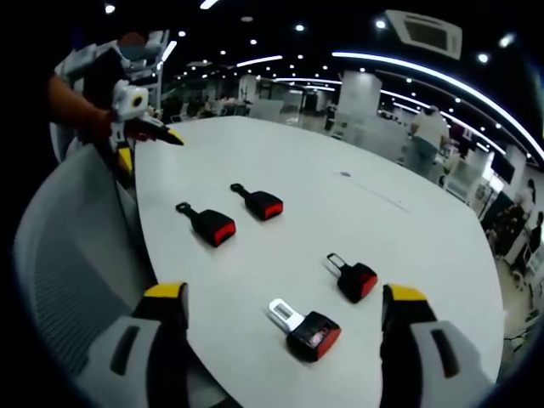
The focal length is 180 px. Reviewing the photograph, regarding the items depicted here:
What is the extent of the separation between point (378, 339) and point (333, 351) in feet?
0.215

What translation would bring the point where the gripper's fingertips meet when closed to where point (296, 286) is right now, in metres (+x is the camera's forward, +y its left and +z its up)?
(0.100, -0.020, -0.043)

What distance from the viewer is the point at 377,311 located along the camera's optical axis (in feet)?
0.632

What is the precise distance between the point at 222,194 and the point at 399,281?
40.2 cm

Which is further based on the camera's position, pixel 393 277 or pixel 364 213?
pixel 364 213

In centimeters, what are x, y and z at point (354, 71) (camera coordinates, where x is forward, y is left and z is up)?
(361.0, -212.1, 384.5)

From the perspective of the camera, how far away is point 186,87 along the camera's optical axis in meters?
4.183

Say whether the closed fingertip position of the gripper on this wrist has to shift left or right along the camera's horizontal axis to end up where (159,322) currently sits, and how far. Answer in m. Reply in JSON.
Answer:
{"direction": "left", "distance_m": 0.049}

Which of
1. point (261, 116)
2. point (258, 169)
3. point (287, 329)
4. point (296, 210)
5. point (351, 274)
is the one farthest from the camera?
point (261, 116)

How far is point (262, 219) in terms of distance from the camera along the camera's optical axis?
0.332 metres

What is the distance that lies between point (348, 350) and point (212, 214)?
11.24 inches

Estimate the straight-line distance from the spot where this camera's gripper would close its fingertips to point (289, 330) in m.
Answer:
0.088

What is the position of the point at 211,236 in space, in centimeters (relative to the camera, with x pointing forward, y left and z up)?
(25.8, 10.2, -4.2)

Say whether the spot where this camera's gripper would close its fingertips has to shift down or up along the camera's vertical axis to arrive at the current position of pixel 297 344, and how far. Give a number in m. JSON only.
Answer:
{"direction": "down", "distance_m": 0.076}

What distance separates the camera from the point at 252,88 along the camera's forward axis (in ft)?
16.199

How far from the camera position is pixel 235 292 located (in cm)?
20.7

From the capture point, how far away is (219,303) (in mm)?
192

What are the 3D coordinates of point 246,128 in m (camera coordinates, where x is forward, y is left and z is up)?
(1.117, 0.217, 0.542)

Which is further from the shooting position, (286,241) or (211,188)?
(211,188)

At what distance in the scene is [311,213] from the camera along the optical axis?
0.372 meters

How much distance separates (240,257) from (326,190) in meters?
0.307

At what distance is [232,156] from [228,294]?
513 millimetres

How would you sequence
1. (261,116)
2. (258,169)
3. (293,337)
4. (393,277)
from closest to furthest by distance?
(293,337) → (393,277) → (258,169) → (261,116)

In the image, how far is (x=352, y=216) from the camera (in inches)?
15.02

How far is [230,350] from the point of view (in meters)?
0.143

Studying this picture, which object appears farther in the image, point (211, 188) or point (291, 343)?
point (211, 188)

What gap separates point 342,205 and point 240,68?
21.416ft
